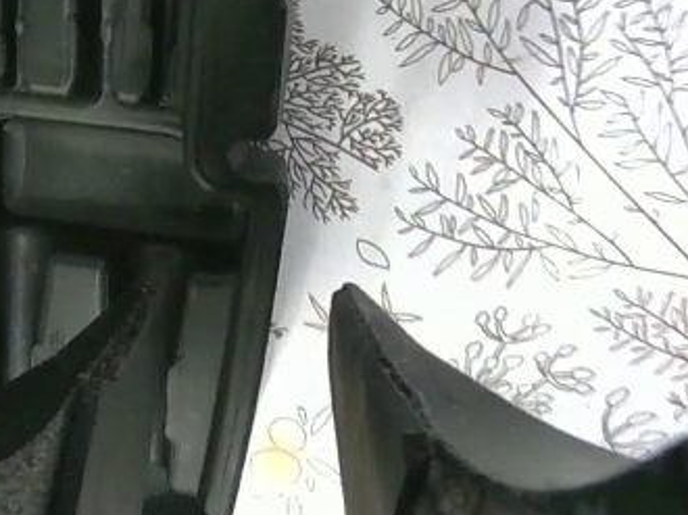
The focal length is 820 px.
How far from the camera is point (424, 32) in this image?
17.2 cm

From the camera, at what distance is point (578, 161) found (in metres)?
0.179

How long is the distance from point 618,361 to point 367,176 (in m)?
0.071

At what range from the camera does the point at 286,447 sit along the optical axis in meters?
0.205

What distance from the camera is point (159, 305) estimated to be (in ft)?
0.545

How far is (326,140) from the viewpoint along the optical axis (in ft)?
0.589

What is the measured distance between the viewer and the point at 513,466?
0.072 meters

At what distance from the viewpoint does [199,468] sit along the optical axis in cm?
17.9

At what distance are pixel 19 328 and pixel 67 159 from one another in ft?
0.130

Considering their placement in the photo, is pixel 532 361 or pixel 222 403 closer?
pixel 222 403

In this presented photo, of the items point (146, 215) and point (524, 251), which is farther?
point (524, 251)

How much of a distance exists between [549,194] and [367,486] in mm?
97

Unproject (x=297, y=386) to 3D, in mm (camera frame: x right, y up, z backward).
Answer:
(-12, -31, -199)

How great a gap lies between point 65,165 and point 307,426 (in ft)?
0.284

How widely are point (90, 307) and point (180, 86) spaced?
51 mm

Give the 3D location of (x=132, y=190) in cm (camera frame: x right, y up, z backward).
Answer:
(-4.3, 1.4, -16.3)

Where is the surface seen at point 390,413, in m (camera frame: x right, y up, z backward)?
(0.005, -0.016, -0.089)

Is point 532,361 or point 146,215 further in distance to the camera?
point 532,361

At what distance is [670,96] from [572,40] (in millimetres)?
23

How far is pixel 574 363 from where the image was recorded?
0.195 m

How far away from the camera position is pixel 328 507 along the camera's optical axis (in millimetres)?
210
